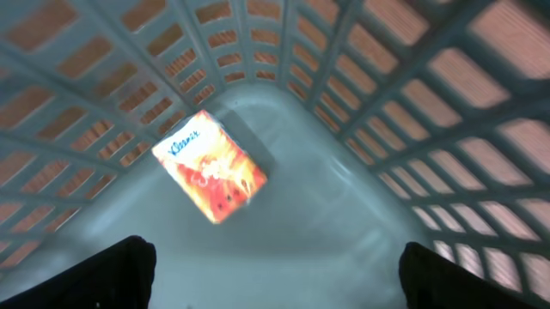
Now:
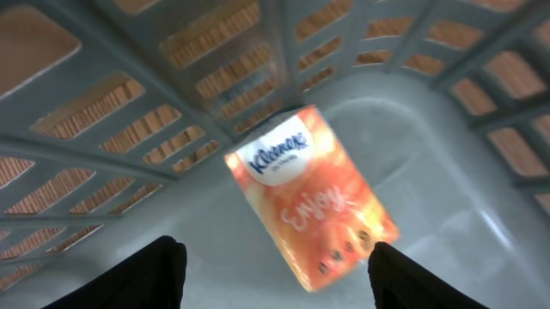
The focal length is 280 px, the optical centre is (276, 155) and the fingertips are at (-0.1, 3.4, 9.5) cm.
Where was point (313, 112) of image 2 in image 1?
[203, 113]
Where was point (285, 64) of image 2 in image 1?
[172, 89]
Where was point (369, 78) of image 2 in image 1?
[242, 88]
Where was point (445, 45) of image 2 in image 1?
[267, 64]
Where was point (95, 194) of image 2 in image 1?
[71, 180]
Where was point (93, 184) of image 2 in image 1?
[68, 172]
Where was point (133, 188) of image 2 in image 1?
[96, 176]
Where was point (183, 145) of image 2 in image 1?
[122, 145]
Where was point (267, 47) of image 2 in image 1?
[152, 82]
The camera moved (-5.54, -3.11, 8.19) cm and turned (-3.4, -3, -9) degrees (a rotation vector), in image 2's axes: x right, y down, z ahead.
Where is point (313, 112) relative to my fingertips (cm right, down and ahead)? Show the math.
Match in image 1: (203, 113)
Lens distortion: small
Corrected for the turn = (203, 113) rotated by (3.4, 3, 9) degrees = (226, 87)
Disparity in x = 226 - 313 = -87 px
Pixels from centre = 226 - 276 = -50 px
Depth = (focal length * move right - pixels from centre * move ahead) / disparity = (280 * (-5.54) - (-50) * 8.19) / (-87) = (-1551.2 - (-409.5)) / (-87) = -1141.7 / (-87) = 13.1 cm
Right of the camera = (x - centre x) * depth / focal length = (313 - 276) * 13.1 / 280 = 1.7 cm
Down from the camera = (y - centre y) * depth / focal length = (112 - 155) * 13.1 / 280 = -2.0 cm
From the fingertips = (right, down, depth) - fingertips = (1.7, -2.0, 13.1) - (-0.1, 3.4, 9.5) = (1.8, -5.4, 3.6) cm
Between the fingers? no
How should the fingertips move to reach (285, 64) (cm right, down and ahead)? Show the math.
Match in image 1: (172, 89)
Lens distortion: small
Corrected for the turn = (172, 89) rotated by (3.4, 3, 9) degrees = (199, 58)
Disparity in x = 199 - 285 = -86 px
Pixels from centre = 199 - 276 = -77 px
Depth = (focal length * move right - pixels from centre * move ahead) / disparity = (280 * (-5.54) - (-77) * 8.19) / (-86) = (-1551.2 - (-630.63)) / (-86) = -920.57 / (-86) = 10.7 cm
Right of the camera = (x - centre x) * depth / focal length = (285 - 276) * 10.7 / 280 = 0.3 cm
Down from the camera = (y - centre y) * depth / focal length = (64 - 155) * 10.7 / 280 = -3.5 cm
From the fingertips = (right, down, depth) - fingertips = (0.3, -3.5, 10.7) - (-0.1, 3.4, 9.5) = (0.4, -6.9, 1.2) cm
Between the fingers? no
